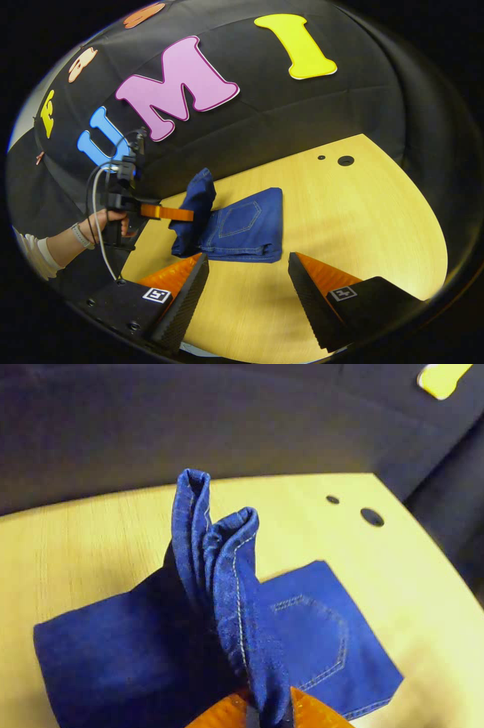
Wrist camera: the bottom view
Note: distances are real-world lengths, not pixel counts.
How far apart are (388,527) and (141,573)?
311 millimetres

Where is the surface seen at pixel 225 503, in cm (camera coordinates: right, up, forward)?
(-1.8, 5.0, 29.9)

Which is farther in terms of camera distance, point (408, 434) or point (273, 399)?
point (408, 434)

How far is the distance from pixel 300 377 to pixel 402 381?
5.49 inches

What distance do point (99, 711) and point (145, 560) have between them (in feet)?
0.469

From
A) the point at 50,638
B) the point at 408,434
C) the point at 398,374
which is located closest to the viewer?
the point at 50,638

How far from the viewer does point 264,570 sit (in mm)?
255

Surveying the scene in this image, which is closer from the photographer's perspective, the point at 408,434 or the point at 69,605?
the point at 69,605

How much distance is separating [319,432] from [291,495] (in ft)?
0.306

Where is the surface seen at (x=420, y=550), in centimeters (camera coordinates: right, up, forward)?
(24.3, -0.5, 33.4)

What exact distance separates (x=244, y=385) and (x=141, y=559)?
0.620 ft

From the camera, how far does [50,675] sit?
152 mm

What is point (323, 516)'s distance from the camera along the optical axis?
324 millimetres

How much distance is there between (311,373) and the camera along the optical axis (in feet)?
0.682

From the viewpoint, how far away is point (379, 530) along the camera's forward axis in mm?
336

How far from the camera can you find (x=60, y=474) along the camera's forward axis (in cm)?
22.1

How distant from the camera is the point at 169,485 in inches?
11.71

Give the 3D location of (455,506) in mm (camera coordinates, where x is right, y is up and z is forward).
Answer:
(464, 110, 492)

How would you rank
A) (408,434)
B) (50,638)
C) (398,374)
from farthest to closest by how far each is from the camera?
(408,434), (398,374), (50,638)

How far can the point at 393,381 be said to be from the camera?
0.764ft

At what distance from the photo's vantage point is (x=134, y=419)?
0.203 meters

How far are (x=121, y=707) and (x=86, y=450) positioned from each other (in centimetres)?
23.1

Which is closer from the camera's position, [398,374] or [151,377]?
[151,377]
